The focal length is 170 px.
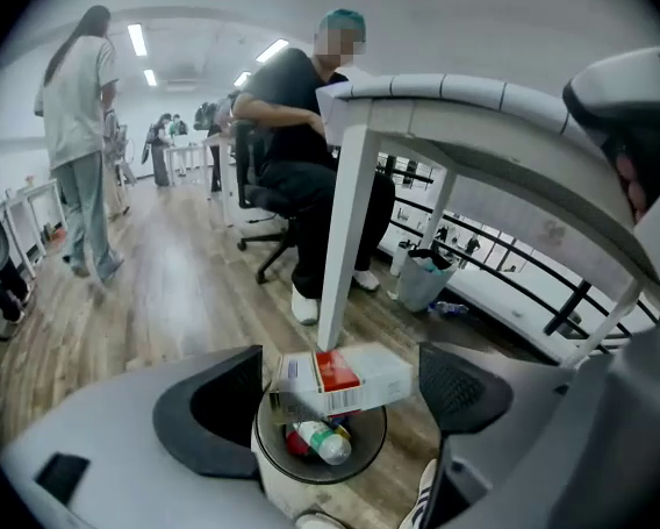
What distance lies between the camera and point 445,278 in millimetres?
721

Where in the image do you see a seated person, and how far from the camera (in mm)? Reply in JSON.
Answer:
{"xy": [299, 140], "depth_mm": 577}

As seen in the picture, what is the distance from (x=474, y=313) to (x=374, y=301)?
60.5 centimetres

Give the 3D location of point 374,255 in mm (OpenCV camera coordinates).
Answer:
(327, -68, 1255)

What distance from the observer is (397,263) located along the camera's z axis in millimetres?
1028

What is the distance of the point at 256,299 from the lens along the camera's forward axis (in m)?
0.786

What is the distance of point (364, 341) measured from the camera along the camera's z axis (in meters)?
0.669

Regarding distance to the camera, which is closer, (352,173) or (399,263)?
(352,173)

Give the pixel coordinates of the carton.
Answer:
(346, 381)

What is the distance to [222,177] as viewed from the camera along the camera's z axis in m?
1.152

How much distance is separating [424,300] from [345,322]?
40.8cm

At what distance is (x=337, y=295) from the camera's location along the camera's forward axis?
1.417 ft

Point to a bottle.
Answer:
[323, 442]

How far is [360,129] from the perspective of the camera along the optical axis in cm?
23.5

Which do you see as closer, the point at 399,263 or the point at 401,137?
the point at 401,137

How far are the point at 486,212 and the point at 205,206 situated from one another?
252.5cm

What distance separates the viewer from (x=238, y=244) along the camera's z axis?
1.089 meters

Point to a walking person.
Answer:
(80, 140)

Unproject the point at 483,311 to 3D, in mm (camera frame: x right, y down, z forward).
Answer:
(850, 267, 757)

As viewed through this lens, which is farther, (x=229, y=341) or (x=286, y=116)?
(x=229, y=341)

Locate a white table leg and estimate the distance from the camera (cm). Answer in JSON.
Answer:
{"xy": [342, 244], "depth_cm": 35.2}

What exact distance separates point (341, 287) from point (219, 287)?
2.311 ft
